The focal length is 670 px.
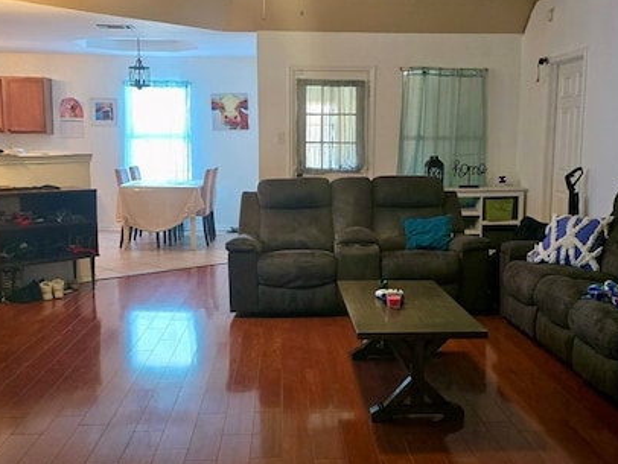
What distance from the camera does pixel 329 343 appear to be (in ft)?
14.3

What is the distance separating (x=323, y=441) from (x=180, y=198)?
5.10 metres

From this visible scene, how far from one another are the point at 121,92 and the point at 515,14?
5.21m

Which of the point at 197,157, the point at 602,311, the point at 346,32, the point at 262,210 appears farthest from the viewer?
the point at 197,157

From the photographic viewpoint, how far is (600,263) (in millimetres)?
4335

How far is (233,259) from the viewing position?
16.2 ft

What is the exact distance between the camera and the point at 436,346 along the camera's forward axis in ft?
10.7

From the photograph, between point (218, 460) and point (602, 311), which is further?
point (602, 311)

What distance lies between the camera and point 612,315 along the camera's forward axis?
3237mm

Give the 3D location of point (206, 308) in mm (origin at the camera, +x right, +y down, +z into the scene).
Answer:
(-803, 597, 5243)

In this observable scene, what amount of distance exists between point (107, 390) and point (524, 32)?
210 inches

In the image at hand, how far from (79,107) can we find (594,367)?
25.1 feet

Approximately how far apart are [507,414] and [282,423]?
1.08 m

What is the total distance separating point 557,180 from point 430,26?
77.9 inches

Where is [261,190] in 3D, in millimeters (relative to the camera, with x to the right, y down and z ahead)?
(-397, -341, 5565)

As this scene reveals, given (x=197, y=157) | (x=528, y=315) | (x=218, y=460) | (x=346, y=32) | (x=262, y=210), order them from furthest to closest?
(x=197, y=157), (x=346, y=32), (x=262, y=210), (x=528, y=315), (x=218, y=460)

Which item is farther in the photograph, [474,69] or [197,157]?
[197,157]

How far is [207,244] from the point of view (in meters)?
8.21

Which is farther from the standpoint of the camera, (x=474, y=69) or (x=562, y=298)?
(x=474, y=69)

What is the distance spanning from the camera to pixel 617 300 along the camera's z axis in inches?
134

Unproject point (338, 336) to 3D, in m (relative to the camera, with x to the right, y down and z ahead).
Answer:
(0.20, 0.71, 4.49)

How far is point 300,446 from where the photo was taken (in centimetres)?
284

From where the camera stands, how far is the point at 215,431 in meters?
3.00
